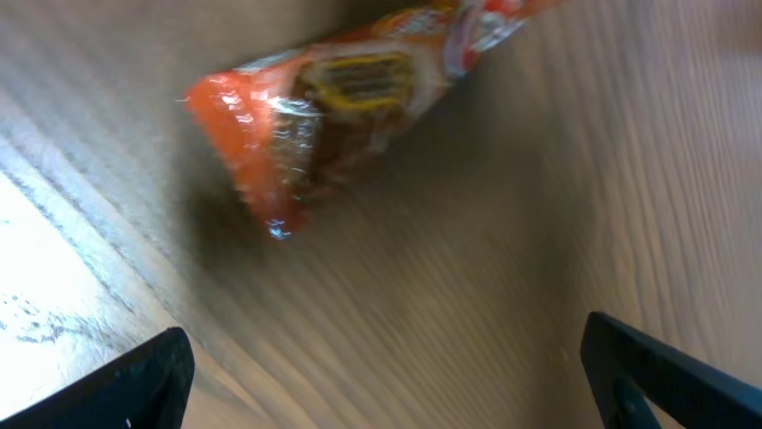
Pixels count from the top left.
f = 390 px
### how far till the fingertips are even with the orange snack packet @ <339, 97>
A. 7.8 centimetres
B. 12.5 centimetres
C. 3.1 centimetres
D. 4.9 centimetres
D.

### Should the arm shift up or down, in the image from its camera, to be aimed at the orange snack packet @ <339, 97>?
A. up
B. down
A.

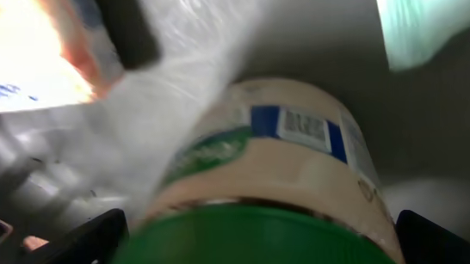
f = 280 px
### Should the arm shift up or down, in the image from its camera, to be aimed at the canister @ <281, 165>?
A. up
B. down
A.

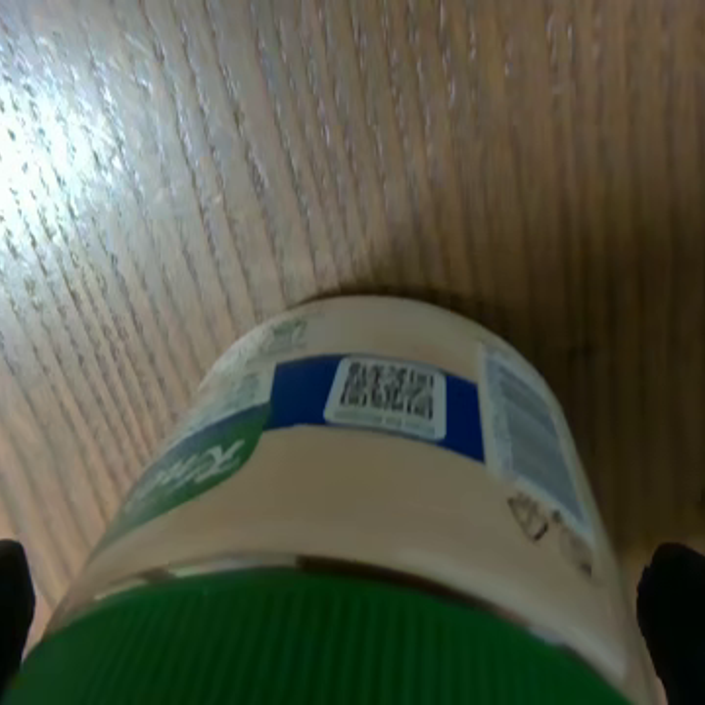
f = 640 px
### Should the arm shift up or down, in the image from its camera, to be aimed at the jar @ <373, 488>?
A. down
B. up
B.

